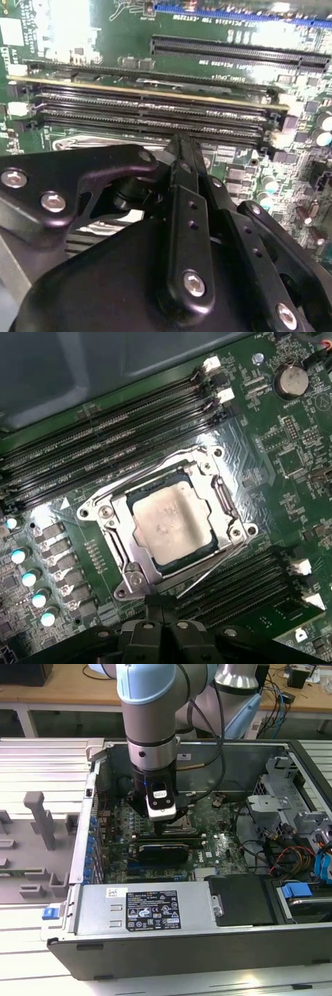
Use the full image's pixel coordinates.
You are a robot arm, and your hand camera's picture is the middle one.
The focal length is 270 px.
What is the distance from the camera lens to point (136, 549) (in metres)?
0.168

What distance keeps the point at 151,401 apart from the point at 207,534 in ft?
0.302

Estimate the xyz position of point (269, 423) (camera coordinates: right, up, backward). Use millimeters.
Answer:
(70, 51, -192)

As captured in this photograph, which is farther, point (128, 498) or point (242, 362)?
point (242, 362)

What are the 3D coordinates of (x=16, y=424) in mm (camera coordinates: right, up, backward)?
(-92, 45, -161)

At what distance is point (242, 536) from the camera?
182 mm

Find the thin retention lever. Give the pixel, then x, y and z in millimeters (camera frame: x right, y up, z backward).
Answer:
(218,563), at (34, -43, -183)

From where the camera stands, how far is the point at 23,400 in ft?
0.475

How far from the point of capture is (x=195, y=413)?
0.181 metres

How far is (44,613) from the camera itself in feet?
0.513

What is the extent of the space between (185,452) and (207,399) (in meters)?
0.036

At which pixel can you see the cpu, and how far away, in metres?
[170, 522], 0.171 metres

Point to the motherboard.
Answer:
[283,456]

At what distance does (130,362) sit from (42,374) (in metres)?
0.050

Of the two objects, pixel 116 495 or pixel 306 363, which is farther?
pixel 306 363

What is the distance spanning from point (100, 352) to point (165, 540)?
0.109m

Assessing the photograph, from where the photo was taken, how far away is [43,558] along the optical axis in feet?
0.538

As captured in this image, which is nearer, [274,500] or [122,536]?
[122,536]

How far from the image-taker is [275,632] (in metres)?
0.159

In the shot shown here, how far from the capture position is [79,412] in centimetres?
16.8
